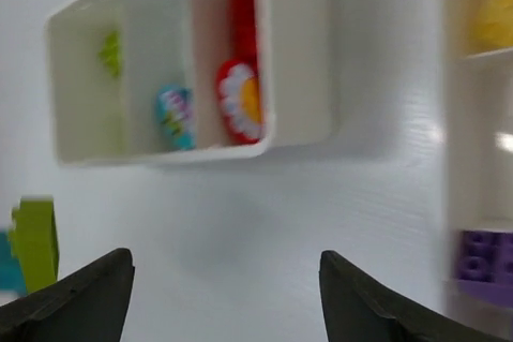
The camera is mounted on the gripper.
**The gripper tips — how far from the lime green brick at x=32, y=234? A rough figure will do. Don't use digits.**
one hundred sixty-six millimetres

